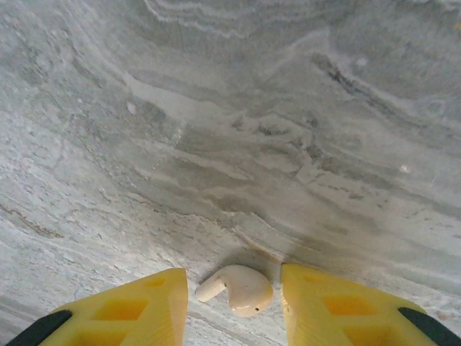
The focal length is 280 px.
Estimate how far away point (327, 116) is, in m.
0.061
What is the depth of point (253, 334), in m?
0.121
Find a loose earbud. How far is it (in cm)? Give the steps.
Location: (241, 289)
Opposite edges: (208, 278), (271, 301)
Apparent size = sqrt((271 - 208)^2 + (301 - 278)^2) = 67 px
Physical size: about 2.3 cm
Depth = focal length * physical size / apparent size = 280 * 2.3 / 67 = 9.6 cm
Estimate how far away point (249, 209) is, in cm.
8.1
